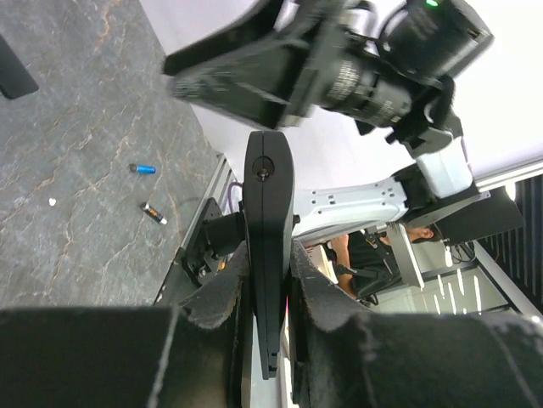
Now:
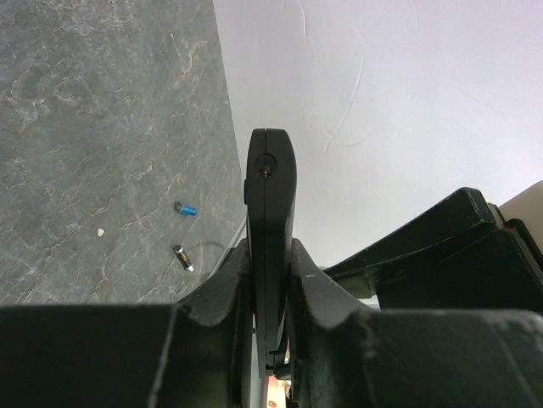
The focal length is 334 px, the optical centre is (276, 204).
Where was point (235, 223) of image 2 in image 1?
[207, 175]
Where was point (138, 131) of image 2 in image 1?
[65, 103]
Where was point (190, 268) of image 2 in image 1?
[163, 221]
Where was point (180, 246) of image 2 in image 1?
[146, 203]
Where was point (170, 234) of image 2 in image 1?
[132, 194]
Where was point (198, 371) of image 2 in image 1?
on the gripper
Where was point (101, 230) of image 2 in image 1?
[52, 200]
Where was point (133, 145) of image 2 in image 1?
[63, 118]
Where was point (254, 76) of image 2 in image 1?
[184, 24]
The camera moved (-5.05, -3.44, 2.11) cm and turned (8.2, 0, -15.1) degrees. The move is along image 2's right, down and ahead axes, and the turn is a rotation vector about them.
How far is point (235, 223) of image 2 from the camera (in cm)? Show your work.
Same point in image 1: (207, 175)
Lens distortion: small
With the camera's turn undone = (207, 175) rotated by (-8.2, 0, 15.1) degrees = (211, 205)
Shift in x = 211 - 235 = -24 px
Pixels from centre = 211 - 276 = -65 px
Depth = (focal length × move right - pixels from centre × move ahead) / shift = (334 × (-5.05) - (-65) × 2.11) / (-24) = (-1686.7 - (-137.15)) / (-24) = -1549.55 / (-24) = 64.6 cm
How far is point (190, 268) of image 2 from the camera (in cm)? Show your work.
Same point in image 1: (163, 221)
Lens distortion: small
With the camera's turn undone = (163, 221) rotated by (-8.2, 0, 15.1) degrees = (155, 238)
Shift in x = 155 - 190 = -35 px
Pixels from centre = 155 - 276 = -121 px
Depth = (focal length × move right - pixels from centre × move ahead) / shift = (334 × (-5.05) - (-121) × 2.11) / (-35) = (-1686.7 - (-255.31)) / (-35) = -1431.39 / (-35) = 40.9 cm
